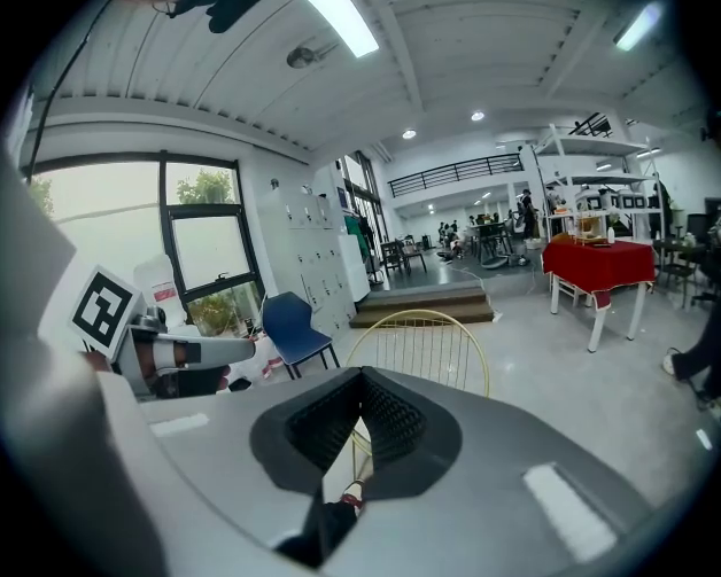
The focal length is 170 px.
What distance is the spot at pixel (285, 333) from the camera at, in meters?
1.35 metres
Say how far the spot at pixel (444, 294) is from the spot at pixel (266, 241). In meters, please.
2.26 metres
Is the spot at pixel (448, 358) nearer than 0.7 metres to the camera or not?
no
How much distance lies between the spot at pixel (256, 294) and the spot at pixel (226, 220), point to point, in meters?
0.94 metres
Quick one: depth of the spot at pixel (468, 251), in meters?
4.00 metres
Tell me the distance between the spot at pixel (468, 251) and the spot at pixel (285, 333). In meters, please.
4.52 metres
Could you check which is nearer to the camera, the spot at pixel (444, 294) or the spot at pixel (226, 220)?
the spot at pixel (226, 220)
